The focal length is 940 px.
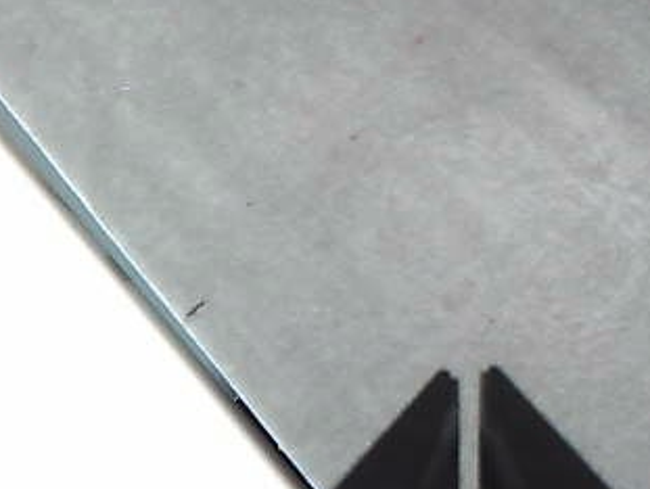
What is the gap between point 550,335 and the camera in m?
0.33

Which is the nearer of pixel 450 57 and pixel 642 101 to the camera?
pixel 642 101

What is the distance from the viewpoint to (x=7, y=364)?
0.40 metres

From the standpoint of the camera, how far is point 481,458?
11.0 centimetres

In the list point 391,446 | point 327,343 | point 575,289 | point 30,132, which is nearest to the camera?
point 391,446

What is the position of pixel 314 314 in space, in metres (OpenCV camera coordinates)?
(-0.004, 0.027, 0.365)

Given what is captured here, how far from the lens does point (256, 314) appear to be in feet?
1.23

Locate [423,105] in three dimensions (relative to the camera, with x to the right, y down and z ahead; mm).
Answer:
(39, -56, 375)

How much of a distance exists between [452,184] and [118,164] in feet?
0.48

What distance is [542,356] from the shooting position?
0.33 metres

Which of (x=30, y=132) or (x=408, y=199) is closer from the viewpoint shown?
(x=408, y=199)

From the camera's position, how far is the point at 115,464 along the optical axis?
1.227ft

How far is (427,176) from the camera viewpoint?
1.200 ft

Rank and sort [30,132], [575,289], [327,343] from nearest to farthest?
[575,289], [327,343], [30,132]

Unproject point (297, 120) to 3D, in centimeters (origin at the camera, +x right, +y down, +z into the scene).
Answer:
(-1.1, -5.1, 39.2)

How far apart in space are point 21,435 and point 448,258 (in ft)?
0.58

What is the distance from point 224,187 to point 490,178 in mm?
110

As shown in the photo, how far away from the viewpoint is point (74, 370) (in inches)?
15.43

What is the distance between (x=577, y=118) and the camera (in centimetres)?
35.2

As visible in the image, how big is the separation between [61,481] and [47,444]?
0.02 m

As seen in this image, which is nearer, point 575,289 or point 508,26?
point 575,289

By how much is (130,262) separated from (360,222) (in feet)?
0.32

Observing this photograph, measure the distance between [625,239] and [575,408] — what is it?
64mm
